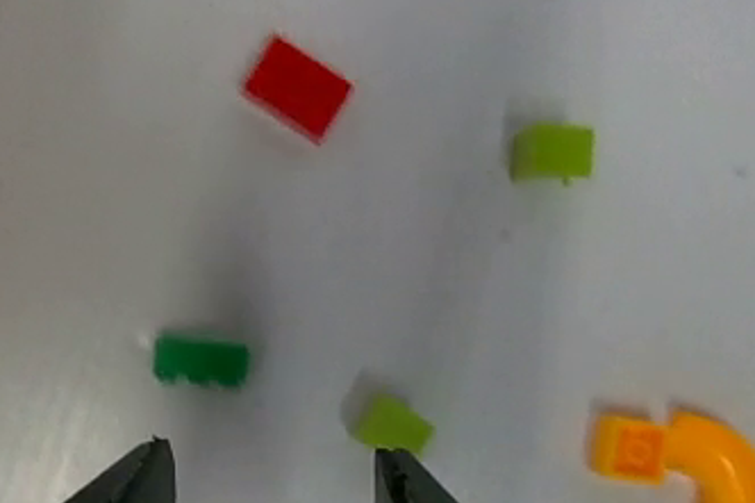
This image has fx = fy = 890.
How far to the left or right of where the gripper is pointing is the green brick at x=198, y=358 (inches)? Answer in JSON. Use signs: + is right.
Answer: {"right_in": -0.9}
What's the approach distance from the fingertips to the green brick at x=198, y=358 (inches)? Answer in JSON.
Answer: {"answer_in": 2.4}
